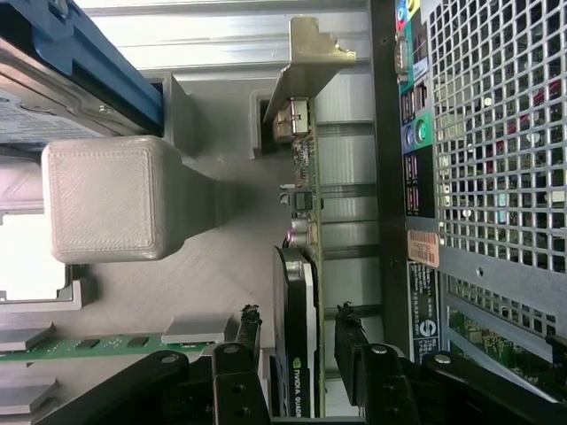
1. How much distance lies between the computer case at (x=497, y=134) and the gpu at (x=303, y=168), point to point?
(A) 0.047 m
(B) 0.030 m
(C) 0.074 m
C
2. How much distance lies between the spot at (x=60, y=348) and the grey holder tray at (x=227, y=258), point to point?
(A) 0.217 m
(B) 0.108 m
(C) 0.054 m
B
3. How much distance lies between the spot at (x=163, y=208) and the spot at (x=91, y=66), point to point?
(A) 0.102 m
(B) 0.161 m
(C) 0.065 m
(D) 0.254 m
C
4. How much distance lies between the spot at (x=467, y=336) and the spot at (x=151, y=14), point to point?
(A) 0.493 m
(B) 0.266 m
B
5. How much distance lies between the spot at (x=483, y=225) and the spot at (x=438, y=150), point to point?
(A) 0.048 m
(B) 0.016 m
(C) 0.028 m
A
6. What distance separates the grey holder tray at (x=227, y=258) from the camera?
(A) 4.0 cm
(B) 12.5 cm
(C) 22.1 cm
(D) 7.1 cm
C
